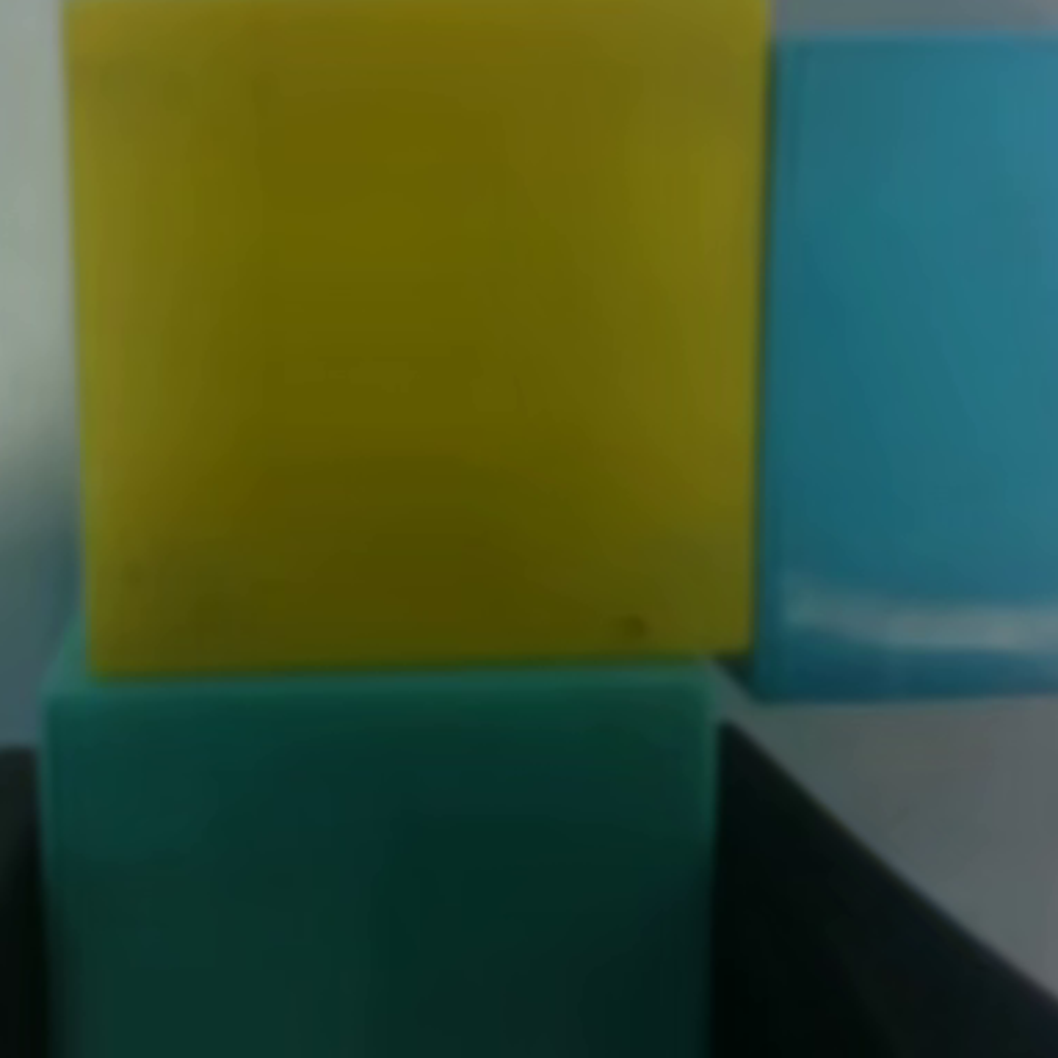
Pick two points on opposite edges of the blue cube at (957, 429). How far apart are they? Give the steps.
Real span ≈ 4.1 cm
Opposite edges: (957, 34), (957, 694)
Apparent span = 694 - 34 = 660 px
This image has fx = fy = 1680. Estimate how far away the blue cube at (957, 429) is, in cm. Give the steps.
Depth = focal length * real span / apparent span = 1680 * 4.1 / 660 = 10.4 cm
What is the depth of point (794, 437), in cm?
10.7
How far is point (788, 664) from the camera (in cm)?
10.8
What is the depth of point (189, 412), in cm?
10.4
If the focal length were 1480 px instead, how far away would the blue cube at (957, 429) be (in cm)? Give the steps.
Depth = focal length * real span / apparent span = 1480 * 4.1 / 660 = 9.2 cm
